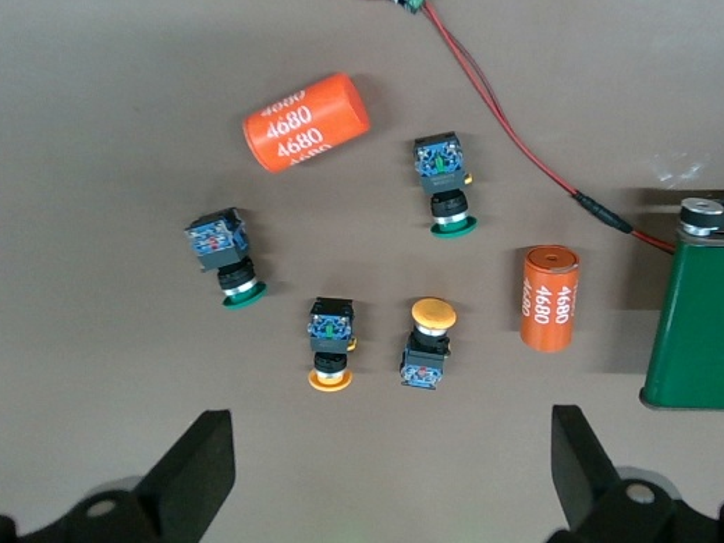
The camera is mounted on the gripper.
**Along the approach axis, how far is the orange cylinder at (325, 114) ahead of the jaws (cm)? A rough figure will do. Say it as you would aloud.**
twenty-two centimetres

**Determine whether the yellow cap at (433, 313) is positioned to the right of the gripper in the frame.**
yes

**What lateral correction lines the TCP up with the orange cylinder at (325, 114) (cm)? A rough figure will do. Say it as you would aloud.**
six centimetres to the left

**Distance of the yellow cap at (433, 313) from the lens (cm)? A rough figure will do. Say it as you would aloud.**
forty-six centimetres

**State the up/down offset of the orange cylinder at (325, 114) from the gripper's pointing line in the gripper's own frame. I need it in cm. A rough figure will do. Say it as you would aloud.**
eleven centimetres up

